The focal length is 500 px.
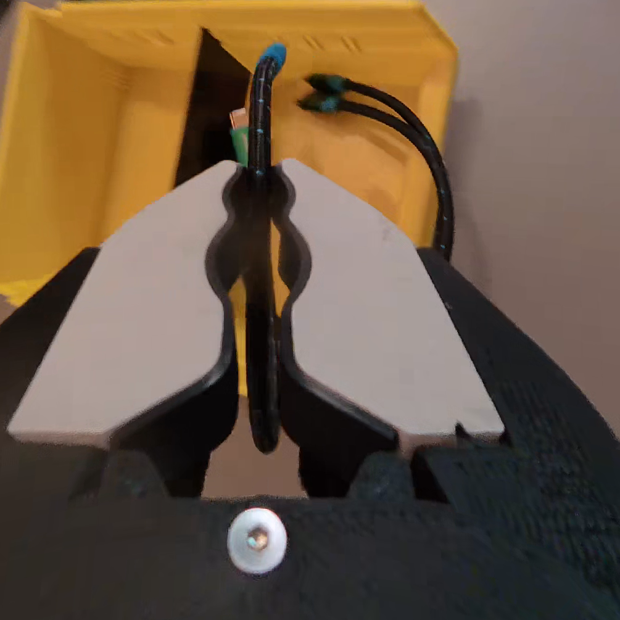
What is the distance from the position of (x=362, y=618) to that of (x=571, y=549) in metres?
0.025

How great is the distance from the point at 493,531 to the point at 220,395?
37 mm

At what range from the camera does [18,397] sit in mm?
68

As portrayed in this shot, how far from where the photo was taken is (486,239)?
1.058 ft

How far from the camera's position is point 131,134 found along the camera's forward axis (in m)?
0.400

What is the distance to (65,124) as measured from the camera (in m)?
0.356

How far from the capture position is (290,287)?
107 mm

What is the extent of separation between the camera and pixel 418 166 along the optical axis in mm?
281

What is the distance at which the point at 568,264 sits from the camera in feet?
1.017

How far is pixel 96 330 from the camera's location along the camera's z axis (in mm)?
77

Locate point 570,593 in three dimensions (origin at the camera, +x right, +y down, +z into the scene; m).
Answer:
(0.024, 0.025, 0.056)

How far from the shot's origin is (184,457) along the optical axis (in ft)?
0.257

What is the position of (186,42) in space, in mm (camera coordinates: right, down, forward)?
(-86, -185, 307)

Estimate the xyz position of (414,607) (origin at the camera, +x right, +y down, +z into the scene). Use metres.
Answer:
(0.009, 0.026, 0.054)
